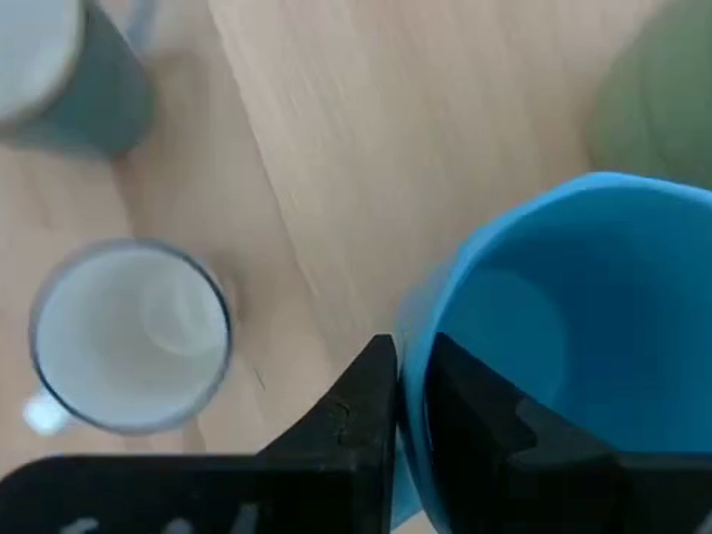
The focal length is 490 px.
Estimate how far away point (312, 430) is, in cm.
6.3
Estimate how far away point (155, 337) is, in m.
0.31
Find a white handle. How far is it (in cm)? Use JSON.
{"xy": [48, 417], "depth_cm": 21.6}
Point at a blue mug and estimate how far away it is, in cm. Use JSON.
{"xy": [625, 295], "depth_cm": 13.1}
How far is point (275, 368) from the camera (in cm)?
32.3
